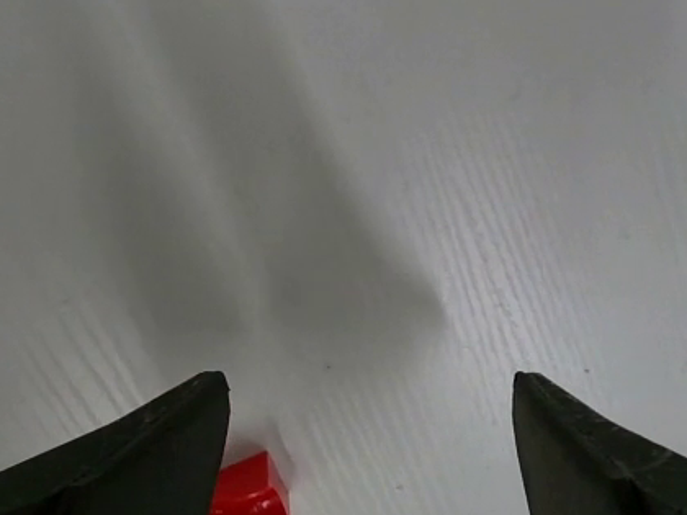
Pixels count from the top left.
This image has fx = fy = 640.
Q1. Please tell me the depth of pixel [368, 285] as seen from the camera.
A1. 169 mm.

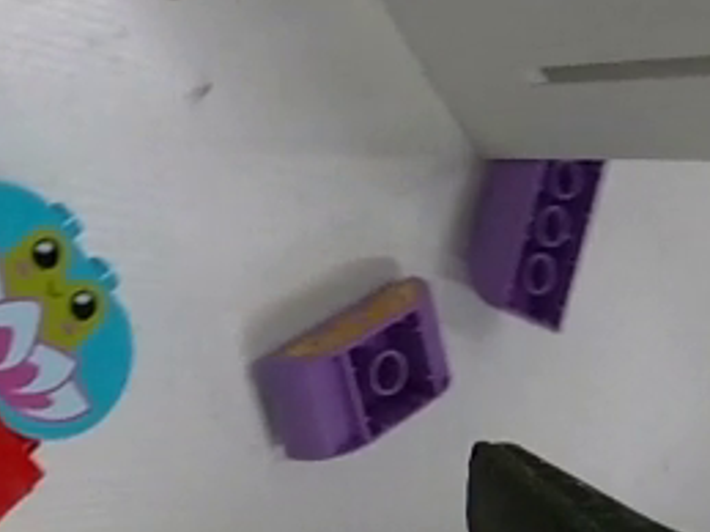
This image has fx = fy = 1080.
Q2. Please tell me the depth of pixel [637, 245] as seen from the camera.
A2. 427 mm.

